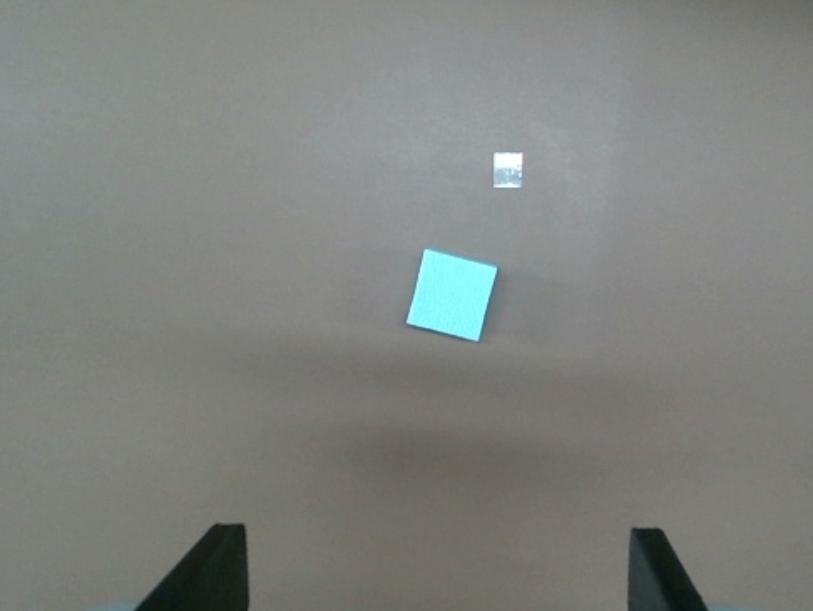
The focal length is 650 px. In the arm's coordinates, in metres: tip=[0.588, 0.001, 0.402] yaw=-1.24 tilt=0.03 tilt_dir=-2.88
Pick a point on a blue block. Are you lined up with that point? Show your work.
Blue block: at (452, 292)
Where the gripper would land: (470, 322)
Offset right in the image: about -0.014 m
Offset up in the image: about 0.024 m
Image right, in the arm's axes = (cos(yaw), sin(yaw)) = (cos(-1.24), sin(-1.24)) = (0.325, -0.946)
Image up, in the arm's axes = (-sin(yaw), cos(yaw)) = (0.946, 0.325)
Move = offset right * image right + offset up * image up = -0.014 * (0.325, -0.946) + 0.024 * (0.946, 0.325) = (0.018, 0.021) m
Target = tip + move = (0.588, 0.001) + (0.018, 0.021) = (0.606, 0.022) m
Length of the move = sqrt(0.018^2 + 0.021^2) = 0.028 m
Lined up (within 0.02 m)? 0.028 >= 0.02, so no
